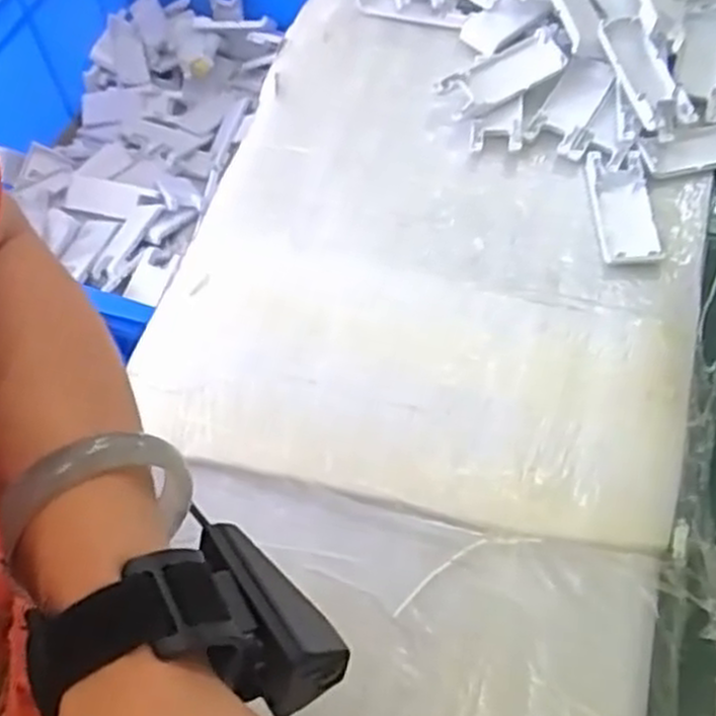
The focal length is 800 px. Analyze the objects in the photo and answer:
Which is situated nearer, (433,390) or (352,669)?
(352,669)

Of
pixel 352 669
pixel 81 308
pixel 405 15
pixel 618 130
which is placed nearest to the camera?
pixel 81 308

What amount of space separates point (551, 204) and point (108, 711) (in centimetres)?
48.5

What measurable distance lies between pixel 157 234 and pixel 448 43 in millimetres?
349

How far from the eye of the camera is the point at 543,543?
1.506ft

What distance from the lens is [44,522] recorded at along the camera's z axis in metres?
0.259

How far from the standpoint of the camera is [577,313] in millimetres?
539

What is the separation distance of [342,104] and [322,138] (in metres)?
0.041

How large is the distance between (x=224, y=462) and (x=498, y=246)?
0.249 m

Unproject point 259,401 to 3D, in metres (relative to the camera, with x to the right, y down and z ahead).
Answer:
(-0.062, 0.028, 0.506)

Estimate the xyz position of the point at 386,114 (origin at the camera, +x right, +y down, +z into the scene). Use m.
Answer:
(0.023, -0.196, 0.653)

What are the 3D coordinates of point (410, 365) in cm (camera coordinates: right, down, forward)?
(3.4, 0.5, 51.8)

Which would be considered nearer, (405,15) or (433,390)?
(433,390)

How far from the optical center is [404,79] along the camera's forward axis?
2.193 ft

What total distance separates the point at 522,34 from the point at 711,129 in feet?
0.560

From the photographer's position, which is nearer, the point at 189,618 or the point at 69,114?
the point at 189,618

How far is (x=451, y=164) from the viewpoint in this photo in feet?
2.042

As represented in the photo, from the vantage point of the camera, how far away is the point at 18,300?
301mm

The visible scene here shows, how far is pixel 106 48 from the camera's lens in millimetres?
997

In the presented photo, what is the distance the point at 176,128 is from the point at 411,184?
1.557 feet

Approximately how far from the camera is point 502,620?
17.43 inches

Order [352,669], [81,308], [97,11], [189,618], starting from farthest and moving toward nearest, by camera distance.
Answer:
[97,11] → [352,669] → [81,308] → [189,618]

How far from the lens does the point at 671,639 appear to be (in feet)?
1.420
